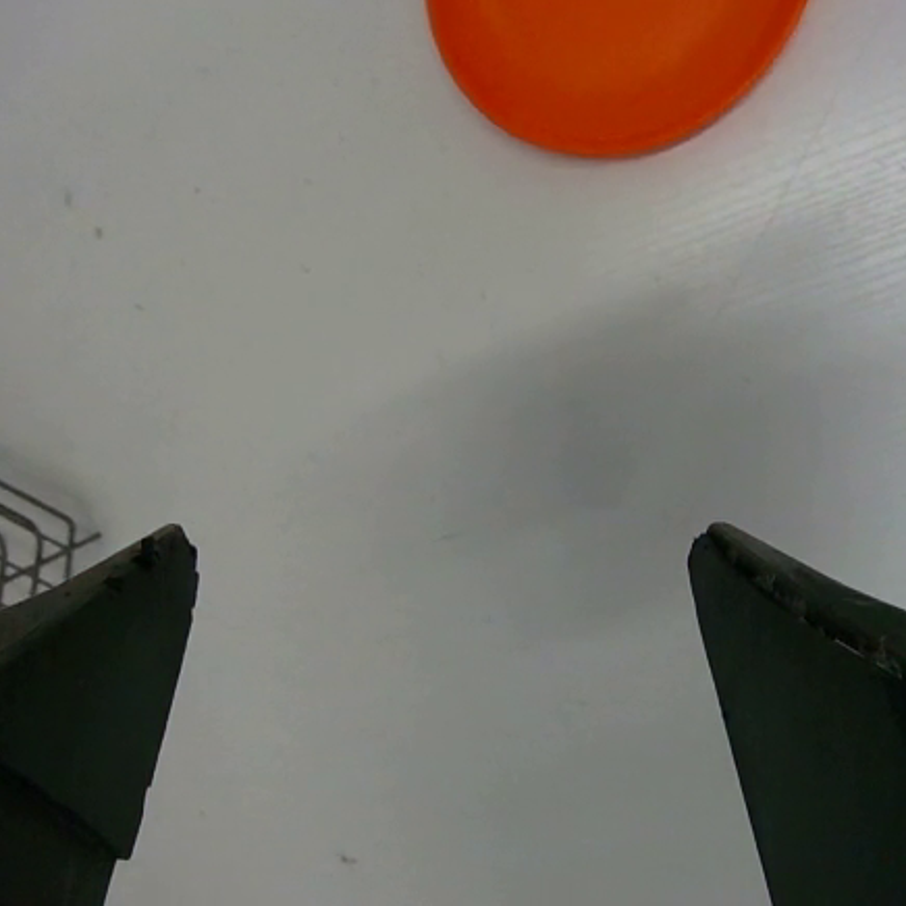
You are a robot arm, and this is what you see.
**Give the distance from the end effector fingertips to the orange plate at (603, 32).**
The Euclidean distance from the gripper fingertips to the orange plate at (603, 32) is 25.1 centimeters.

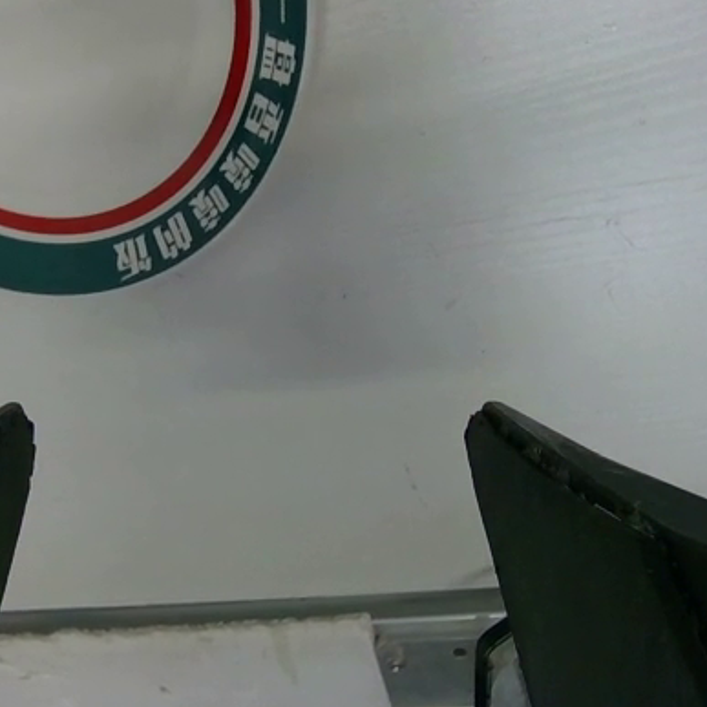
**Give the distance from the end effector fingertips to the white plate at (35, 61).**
The Euclidean distance from the gripper fingertips to the white plate at (35, 61) is 16.6 centimeters.

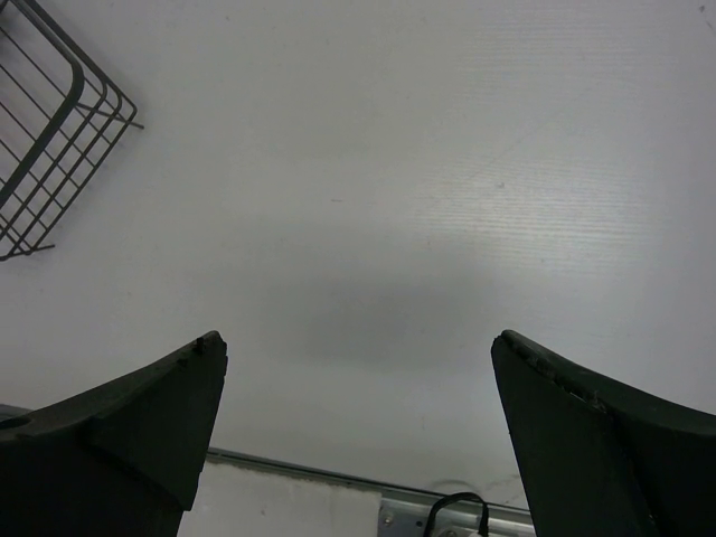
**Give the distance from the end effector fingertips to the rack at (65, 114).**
The Euclidean distance from the gripper fingertips to the rack at (65, 114) is 34.6 centimeters.

